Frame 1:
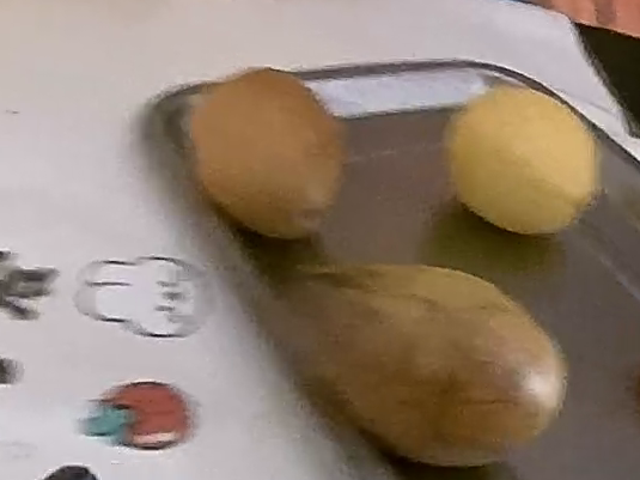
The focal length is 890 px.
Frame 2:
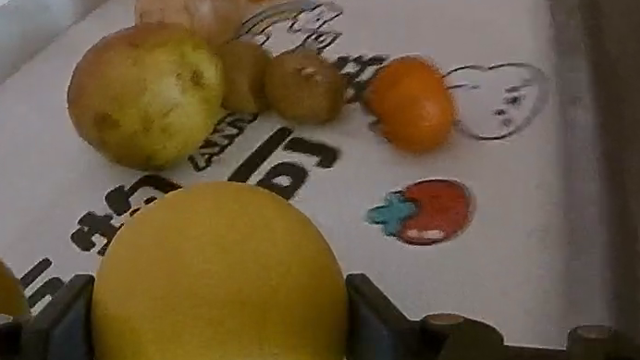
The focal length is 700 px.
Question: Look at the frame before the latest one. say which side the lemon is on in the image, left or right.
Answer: right

